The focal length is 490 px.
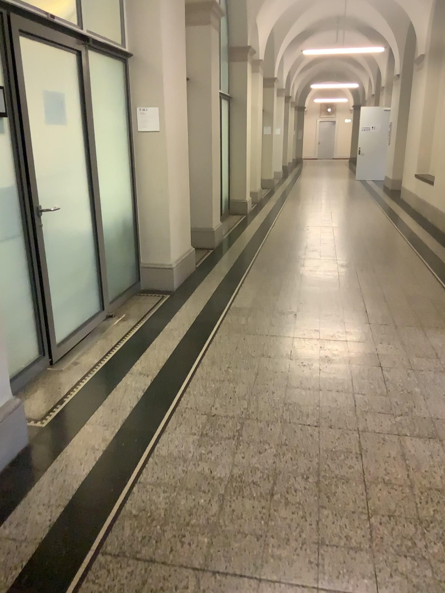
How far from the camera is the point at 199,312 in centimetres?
434

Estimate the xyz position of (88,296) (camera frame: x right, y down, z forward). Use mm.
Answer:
(-1069, 52, 3955)

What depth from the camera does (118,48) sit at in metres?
4.23

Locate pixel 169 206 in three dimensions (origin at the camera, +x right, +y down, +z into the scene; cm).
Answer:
(-50, -81, 476)

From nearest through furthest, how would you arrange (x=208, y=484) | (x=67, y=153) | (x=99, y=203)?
(x=208, y=484)
(x=67, y=153)
(x=99, y=203)

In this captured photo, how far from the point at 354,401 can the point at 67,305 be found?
81.8 inches

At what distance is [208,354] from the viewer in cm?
354

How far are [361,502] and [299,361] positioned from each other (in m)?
1.38

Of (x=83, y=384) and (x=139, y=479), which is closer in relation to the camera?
(x=139, y=479)

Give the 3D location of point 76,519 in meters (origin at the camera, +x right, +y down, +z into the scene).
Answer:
(-0.59, 0.93, 2.01)

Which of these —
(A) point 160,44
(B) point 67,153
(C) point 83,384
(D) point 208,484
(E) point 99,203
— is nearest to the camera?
(D) point 208,484

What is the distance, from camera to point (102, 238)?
412 centimetres

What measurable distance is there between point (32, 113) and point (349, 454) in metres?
2.66

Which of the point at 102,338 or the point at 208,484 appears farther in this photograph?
the point at 102,338

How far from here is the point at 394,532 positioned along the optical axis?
6.34 ft

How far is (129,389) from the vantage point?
3.05 metres

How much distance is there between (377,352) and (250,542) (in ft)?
6.58

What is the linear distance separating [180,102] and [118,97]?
573 mm

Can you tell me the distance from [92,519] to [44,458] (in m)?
0.51

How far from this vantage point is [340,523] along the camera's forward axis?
1.98 metres

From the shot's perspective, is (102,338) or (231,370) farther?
(102,338)

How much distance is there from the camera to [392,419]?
8.83 ft

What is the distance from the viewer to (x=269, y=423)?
2.67 metres
